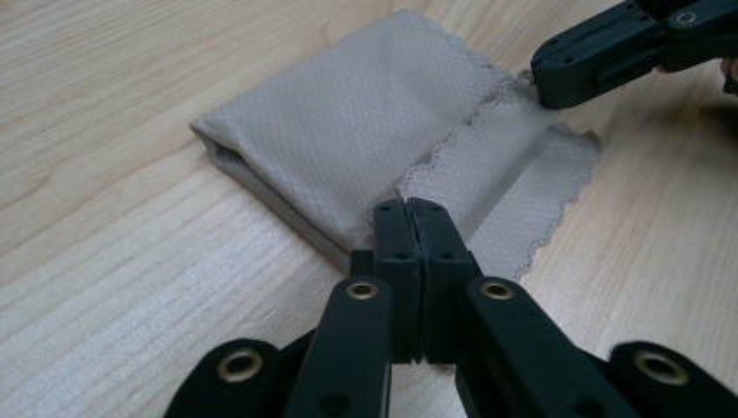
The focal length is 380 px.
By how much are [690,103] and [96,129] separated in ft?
0.943

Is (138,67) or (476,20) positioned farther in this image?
(476,20)

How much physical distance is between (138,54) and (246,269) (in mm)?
111

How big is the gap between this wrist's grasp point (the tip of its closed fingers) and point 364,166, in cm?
3.0

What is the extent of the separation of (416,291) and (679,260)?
137mm

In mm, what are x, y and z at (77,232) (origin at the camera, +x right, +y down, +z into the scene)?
(-93, 7, 119)

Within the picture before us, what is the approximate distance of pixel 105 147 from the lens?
136 millimetres

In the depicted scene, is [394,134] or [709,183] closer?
[394,134]

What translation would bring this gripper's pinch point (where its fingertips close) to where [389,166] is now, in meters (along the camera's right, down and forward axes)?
(-0.003, -0.023, 0.021)

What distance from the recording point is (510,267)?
13.6cm

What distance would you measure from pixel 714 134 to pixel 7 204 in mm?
308

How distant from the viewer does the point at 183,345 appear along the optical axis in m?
0.108

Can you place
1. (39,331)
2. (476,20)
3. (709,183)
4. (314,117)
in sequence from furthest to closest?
(476,20) > (709,183) > (314,117) > (39,331)

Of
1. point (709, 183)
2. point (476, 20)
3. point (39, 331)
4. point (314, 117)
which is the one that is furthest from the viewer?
point (476, 20)

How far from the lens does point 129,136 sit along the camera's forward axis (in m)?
0.140

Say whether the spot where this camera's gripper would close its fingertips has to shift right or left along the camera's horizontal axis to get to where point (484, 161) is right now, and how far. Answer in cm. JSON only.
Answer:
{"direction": "right", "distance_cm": 3.2}

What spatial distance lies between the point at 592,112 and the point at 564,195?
0.062 meters

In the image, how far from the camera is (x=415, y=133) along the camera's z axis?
152mm

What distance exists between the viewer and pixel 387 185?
12.7 centimetres

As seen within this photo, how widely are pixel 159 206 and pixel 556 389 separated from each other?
4.99 inches

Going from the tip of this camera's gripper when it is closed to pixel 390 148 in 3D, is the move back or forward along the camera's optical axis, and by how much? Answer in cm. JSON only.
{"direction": "forward", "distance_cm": 2.8}

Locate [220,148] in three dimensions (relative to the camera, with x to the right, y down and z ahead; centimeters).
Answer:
(-5.2, -2.1, 13.2)

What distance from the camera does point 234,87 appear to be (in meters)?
0.160

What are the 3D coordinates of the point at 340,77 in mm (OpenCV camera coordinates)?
(-12, -56, 160)

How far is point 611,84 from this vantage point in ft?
0.464

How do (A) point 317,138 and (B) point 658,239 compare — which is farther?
(B) point 658,239

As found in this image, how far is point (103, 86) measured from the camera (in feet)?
0.490
